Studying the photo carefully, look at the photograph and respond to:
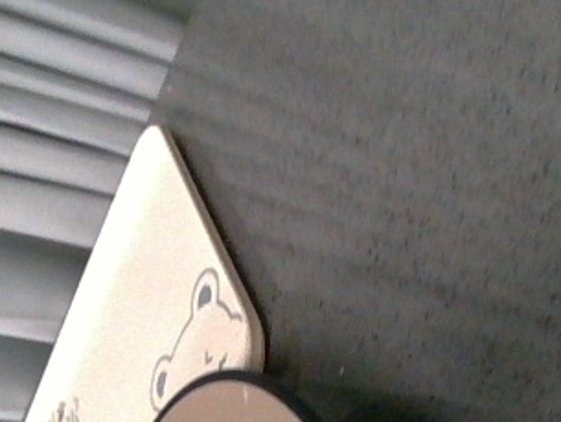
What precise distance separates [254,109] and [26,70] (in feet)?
0.684

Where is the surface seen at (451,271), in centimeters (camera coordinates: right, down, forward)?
(6.0, 2.1, 25.6)

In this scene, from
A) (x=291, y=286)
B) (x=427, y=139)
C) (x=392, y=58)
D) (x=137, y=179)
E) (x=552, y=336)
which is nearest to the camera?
(x=552, y=336)

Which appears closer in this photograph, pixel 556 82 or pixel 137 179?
pixel 556 82

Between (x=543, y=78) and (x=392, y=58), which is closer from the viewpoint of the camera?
(x=543, y=78)

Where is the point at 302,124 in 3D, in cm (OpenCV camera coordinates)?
(1.1, -4.2, 36.7)

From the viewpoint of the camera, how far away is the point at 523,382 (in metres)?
0.218

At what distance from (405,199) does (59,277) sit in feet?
1.477

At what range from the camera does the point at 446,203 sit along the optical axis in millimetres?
268

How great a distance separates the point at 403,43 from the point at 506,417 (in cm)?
16.3

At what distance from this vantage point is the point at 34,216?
593 mm

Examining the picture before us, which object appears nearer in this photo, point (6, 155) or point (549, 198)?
point (549, 198)

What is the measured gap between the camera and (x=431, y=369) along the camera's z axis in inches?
9.91

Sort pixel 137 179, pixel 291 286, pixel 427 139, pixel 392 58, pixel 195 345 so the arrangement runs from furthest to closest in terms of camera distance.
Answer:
1. pixel 137 179
2. pixel 195 345
3. pixel 291 286
4. pixel 392 58
5. pixel 427 139

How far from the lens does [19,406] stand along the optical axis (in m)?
0.708

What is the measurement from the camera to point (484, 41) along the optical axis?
0.272 metres

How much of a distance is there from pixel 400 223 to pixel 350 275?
3.3cm

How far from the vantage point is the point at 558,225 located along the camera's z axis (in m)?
0.223

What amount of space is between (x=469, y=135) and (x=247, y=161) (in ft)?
0.543

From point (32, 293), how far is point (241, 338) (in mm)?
344

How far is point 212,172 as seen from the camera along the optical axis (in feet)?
1.458

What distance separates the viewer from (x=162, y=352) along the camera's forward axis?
1.459ft

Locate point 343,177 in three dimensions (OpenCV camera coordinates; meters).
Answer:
(0.027, -0.014, 0.326)
